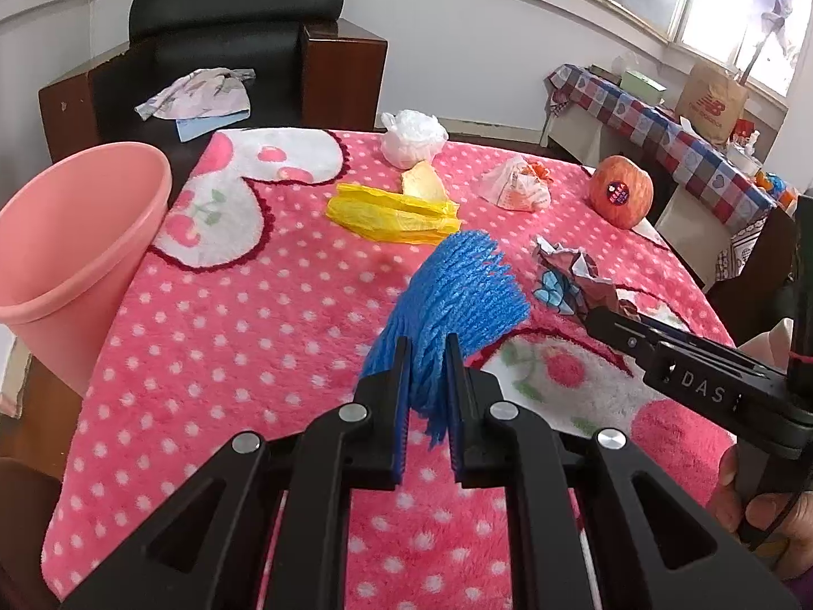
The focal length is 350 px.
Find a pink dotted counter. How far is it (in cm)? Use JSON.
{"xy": [251, 328], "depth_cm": 18.1}
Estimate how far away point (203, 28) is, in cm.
81.0
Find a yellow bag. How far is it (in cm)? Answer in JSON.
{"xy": [392, 217], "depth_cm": 24.5}
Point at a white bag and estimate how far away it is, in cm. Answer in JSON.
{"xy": [412, 138], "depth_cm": 30.3}
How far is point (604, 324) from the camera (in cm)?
17.8
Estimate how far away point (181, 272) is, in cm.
19.0
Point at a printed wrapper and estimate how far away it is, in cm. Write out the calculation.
Pixel: (513, 189)
Endpoints: (494, 168), (531, 211)
Apparent size = √((531 − 494)² + (211 − 168)²) = 57 px
Physical size ≈ 5.4 cm
Distance from the camera = focal length × physical size ÷ apparent size = 350 × 5.4 ÷ 57 = 33.2 cm
